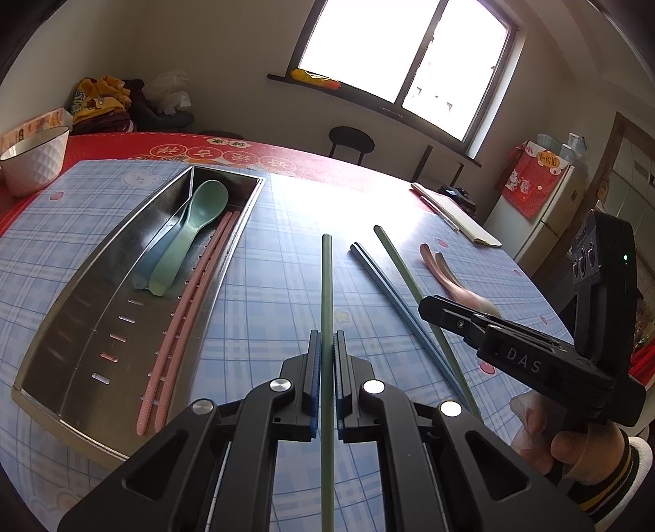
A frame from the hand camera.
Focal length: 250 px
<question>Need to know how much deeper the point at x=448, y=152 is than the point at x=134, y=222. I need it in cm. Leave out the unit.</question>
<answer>125.9</answer>
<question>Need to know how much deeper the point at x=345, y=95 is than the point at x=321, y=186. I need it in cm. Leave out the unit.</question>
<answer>65.0</answer>
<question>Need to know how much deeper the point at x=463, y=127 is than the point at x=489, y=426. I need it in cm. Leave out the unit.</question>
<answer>129.5</answer>
